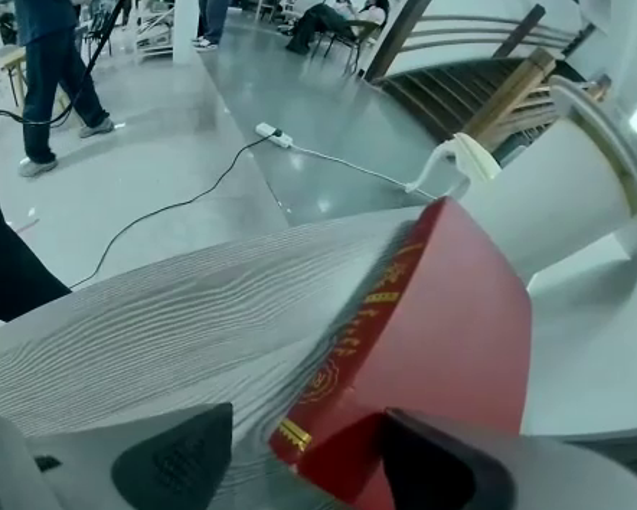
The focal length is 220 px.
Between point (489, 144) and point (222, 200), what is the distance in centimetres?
241.5

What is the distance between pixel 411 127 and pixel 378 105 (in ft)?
1.120

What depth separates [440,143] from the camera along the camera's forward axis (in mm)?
1837

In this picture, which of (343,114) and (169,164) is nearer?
(169,164)

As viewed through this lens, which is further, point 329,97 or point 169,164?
point 329,97

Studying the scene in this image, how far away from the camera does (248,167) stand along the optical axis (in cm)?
91.1

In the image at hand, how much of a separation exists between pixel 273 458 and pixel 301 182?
0.888 metres

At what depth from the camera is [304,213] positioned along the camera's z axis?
79.7cm

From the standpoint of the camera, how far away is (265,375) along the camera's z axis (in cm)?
12.2

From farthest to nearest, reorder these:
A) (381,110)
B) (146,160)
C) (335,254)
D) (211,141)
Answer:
(381,110)
(211,141)
(146,160)
(335,254)

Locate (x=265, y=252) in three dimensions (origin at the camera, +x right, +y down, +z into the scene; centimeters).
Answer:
(-4.0, -0.2, 16.5)

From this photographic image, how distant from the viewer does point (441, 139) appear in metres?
1.828

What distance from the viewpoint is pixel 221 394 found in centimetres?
10.7

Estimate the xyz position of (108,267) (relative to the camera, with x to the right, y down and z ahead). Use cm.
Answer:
(-86.5, 1.5, 68.7)

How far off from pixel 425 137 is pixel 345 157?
3.926 feet

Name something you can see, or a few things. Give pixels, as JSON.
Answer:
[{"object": "person", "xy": [51, 48]}, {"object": "red book", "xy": [425, 349]}]

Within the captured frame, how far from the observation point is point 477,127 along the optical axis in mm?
1441

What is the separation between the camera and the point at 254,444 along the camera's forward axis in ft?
0.320
